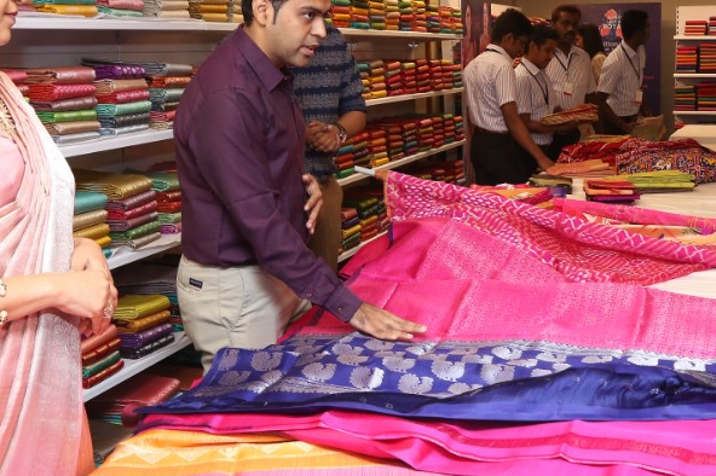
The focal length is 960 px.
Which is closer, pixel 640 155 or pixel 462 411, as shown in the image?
pixel 462 411

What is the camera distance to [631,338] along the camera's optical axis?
1.97m

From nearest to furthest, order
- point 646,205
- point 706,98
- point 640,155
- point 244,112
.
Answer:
point 244,112, point 646,205, point 640,155, point 706,98

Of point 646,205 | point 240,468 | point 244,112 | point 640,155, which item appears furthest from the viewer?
point 640,155

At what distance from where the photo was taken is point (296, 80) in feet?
13.1

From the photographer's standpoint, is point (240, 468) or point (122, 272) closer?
point (240, 468)

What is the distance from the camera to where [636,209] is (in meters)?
3.26

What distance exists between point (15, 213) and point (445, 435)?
0.78 m

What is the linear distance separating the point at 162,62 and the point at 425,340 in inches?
117

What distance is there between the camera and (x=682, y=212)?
362cm

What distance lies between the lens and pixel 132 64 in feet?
13.0

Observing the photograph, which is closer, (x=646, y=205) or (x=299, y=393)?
(x=299, y=393)

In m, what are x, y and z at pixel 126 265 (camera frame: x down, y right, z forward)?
(0.12, -0.99, 4.29)

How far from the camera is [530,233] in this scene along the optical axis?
2.86 meters

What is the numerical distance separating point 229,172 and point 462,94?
256 inches

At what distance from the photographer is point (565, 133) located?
639cm

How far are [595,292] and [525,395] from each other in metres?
0.67

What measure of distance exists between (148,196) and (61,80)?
1.87ft

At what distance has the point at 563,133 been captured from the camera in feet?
20.9

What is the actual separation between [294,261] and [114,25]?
6.00ft

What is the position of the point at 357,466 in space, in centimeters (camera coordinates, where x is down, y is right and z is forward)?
(37, 0, 156)

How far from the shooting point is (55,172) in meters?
1.72

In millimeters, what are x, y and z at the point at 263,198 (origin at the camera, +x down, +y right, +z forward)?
(-92, -215, 2255)
